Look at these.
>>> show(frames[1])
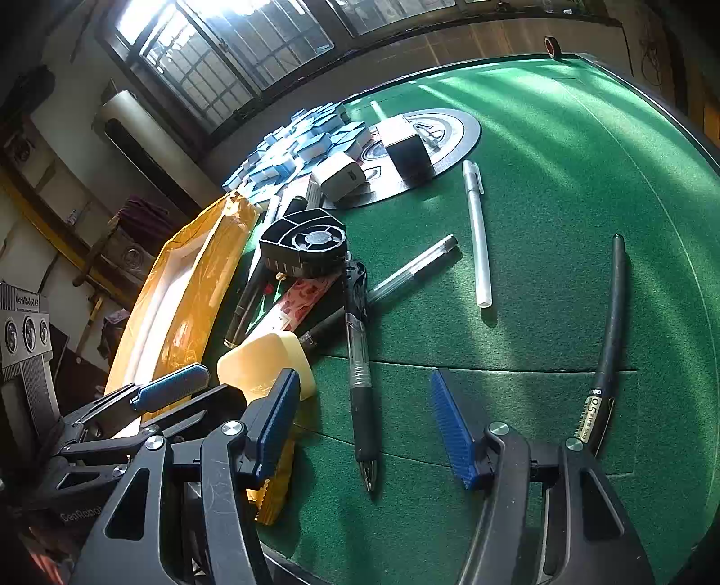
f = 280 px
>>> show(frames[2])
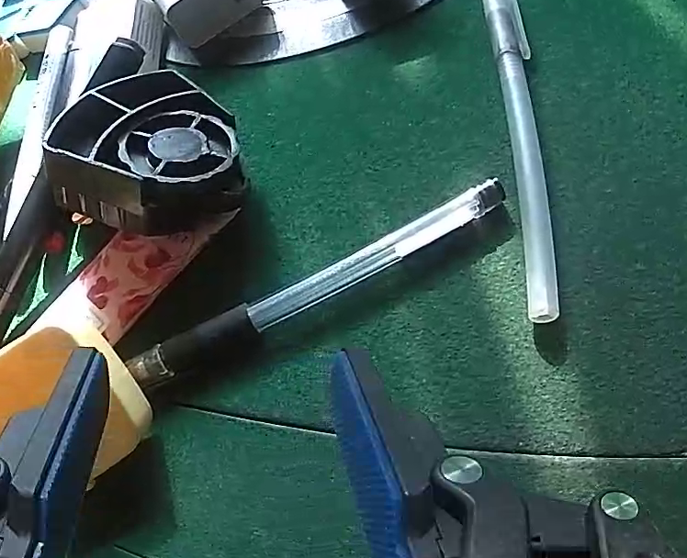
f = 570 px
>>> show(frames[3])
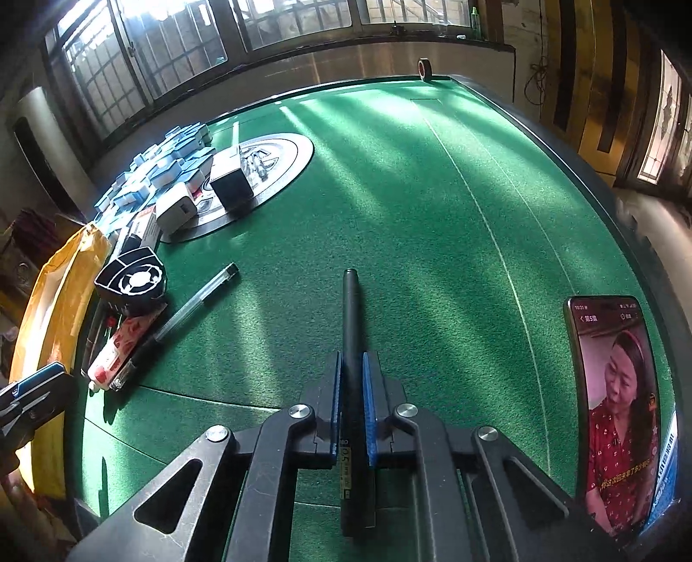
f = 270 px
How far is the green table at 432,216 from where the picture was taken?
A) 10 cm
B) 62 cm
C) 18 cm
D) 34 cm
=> C) 18 cm
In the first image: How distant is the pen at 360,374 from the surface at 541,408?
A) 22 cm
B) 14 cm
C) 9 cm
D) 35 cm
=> C) 9 cm
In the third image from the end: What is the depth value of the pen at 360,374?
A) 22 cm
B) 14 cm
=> B) 14 cm
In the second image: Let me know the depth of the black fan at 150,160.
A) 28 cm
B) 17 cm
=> B) 17 cm
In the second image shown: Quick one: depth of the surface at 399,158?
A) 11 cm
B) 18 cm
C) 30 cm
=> B) 18 cm
